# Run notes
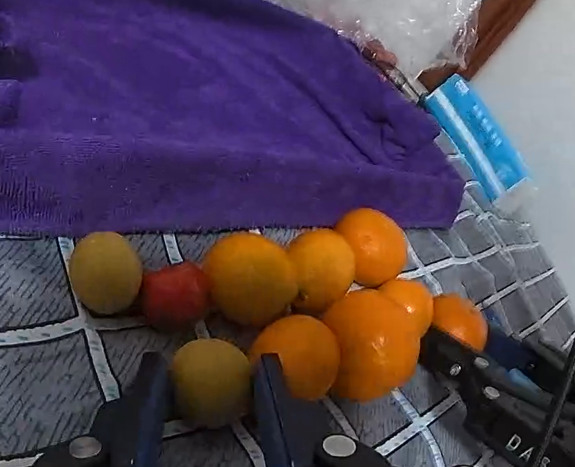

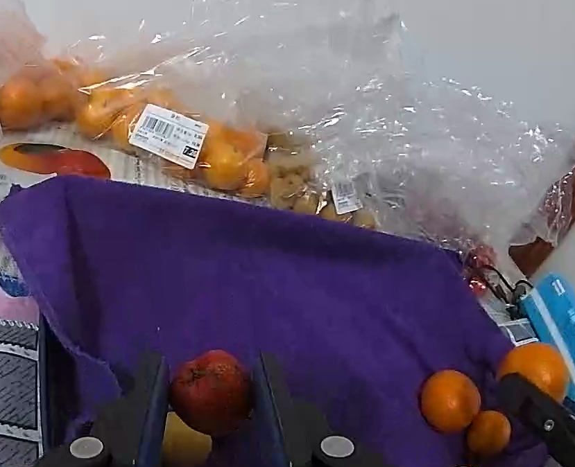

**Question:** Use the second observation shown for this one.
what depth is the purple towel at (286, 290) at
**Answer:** Depth: 10.8 in.

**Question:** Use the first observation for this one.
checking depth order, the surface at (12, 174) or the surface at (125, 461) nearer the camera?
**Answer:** Closer: the surface at (125, 461)

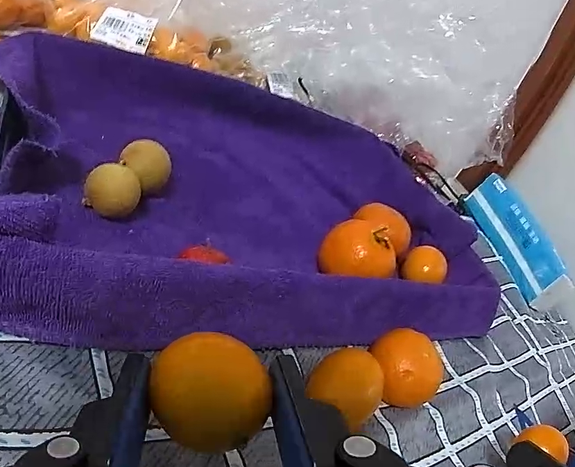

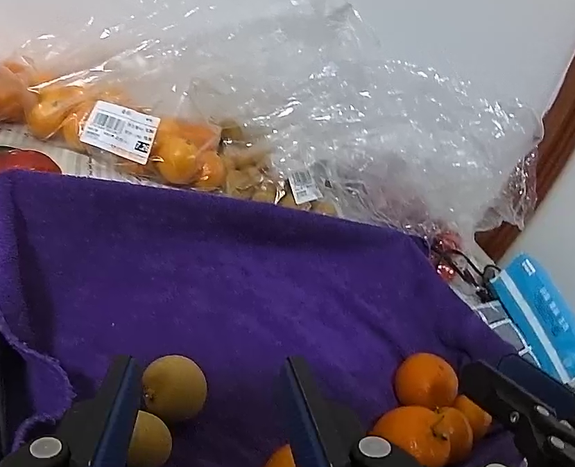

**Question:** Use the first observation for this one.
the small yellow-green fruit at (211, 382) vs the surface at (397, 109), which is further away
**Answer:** Farther: the surface at (397, 109)

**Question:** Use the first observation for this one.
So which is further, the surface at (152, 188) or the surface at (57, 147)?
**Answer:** That would be the surface at (152, 188).

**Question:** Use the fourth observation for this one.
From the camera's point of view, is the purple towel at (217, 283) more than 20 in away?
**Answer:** nope

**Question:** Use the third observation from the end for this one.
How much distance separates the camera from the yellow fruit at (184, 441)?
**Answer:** Roughly 5.7 in from the viewpoint.

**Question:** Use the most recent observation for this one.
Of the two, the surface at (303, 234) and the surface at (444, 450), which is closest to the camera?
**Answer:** The nearer one is the surface at (444, 450).

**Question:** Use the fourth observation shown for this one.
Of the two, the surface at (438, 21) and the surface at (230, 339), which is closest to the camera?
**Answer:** The surface at (230, 339), it seems.

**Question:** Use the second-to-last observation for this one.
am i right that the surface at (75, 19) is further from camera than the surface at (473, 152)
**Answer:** nope

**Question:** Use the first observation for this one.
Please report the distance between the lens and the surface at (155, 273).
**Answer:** I'd say 5.0 in.

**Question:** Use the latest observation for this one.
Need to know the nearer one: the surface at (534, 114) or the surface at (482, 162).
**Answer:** The surface at (534, 114) is the nearer one.

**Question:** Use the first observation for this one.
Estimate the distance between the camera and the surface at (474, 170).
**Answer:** I'd estimate 17.7 in.

